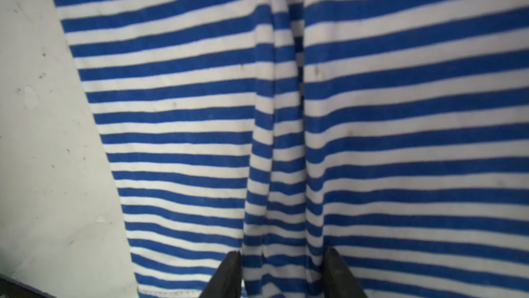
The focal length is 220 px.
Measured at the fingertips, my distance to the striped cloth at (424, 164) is 69 millimeters.
